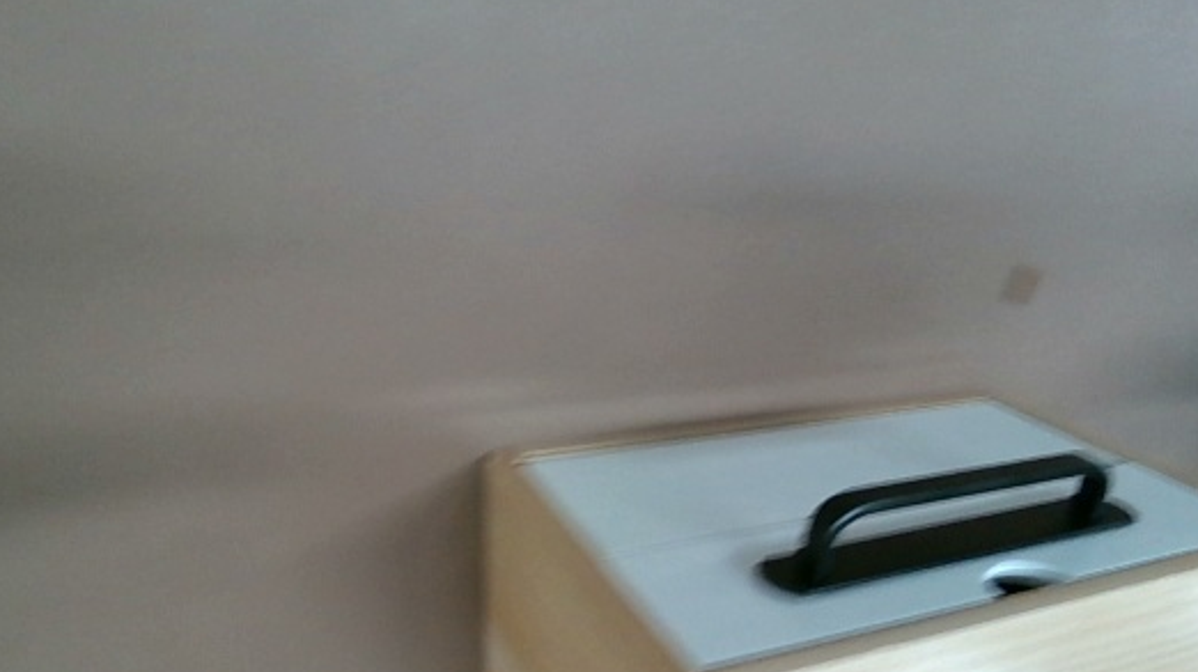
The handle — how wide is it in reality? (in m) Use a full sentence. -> For the handle, the width is 0.038 m.
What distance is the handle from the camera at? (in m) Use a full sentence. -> Seen from the camera, the handle lies at a depth of 0.385 m.
